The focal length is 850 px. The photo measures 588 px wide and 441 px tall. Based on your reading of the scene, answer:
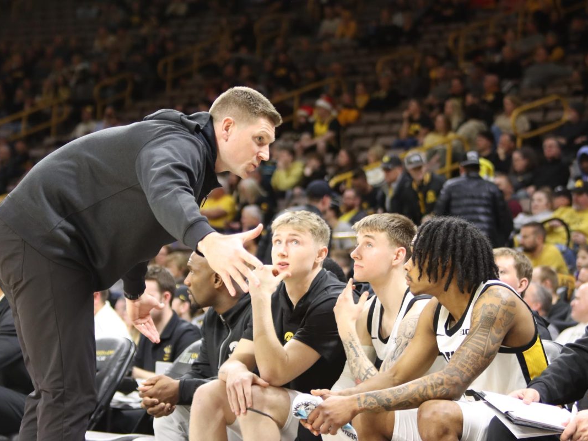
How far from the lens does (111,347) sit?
4.95m

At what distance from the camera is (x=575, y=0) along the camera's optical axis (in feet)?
44.4

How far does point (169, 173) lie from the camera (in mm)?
2739

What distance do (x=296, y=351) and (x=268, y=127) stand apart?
1.23 m

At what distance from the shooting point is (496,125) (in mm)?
11366

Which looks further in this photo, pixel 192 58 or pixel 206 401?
pixel 192 58

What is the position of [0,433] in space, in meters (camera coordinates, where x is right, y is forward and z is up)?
(-1.64, 4.75, -1.19)

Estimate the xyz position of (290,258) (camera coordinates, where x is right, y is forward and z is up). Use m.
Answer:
(-0.02, 4.22, -0.19)

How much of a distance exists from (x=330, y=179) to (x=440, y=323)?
770 cm

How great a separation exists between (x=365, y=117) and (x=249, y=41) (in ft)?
14.5

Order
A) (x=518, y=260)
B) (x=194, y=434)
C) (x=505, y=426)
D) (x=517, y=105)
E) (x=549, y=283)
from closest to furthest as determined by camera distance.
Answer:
(x=505, y=426)
(x=194, y=434)
(x=518, y=260)
(x=549, y=283)
(x=517, y=105)

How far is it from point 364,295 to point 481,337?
598mm

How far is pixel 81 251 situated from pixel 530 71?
10.3 m

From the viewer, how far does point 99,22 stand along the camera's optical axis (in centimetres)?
1983

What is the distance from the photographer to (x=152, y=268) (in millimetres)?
6033

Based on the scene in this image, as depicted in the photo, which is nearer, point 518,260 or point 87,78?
point 518,260

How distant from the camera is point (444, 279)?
3.52 metres

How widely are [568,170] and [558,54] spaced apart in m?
3.45

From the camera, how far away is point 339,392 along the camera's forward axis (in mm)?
3485

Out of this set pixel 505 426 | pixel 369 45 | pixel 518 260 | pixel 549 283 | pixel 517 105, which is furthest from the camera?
pixel 369 45

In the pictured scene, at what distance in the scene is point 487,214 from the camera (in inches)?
305

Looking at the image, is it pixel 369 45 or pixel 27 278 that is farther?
pixel 369 45

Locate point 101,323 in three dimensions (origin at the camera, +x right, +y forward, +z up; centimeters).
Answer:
(-132, 581, -71)
